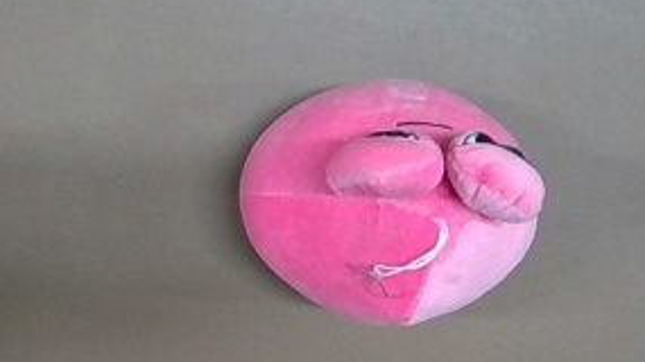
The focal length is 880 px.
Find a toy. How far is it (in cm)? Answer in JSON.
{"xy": [390, 200], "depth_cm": 47.7}
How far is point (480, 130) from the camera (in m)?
0.52
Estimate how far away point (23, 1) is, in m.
0.60
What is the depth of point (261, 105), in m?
0.62
